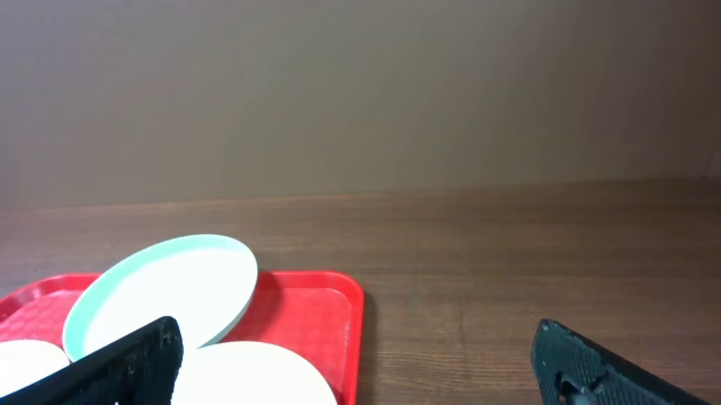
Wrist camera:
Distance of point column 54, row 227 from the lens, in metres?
About 0.594 m.

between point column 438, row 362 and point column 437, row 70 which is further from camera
Point column 437, row 70.

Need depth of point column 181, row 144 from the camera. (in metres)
About 0.611 m.

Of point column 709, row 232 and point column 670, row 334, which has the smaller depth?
Point column 670, row 334.

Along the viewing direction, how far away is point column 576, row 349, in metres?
About 0.077 m.

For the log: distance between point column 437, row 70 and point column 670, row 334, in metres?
About 0.406 m.

